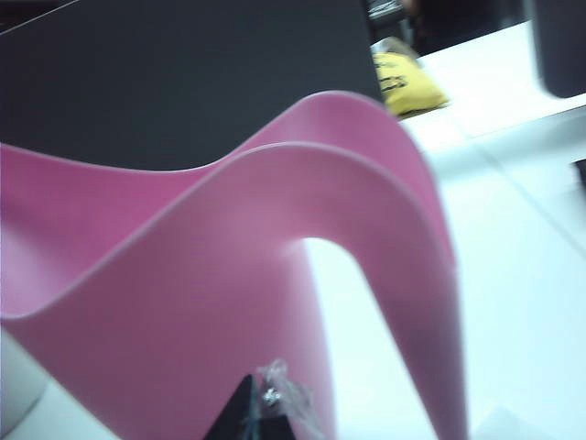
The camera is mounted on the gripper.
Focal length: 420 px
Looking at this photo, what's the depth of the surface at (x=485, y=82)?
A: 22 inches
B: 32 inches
B: 32 inches
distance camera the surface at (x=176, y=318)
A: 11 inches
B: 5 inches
B: 5 inches
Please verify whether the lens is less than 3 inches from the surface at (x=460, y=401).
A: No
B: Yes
A: No
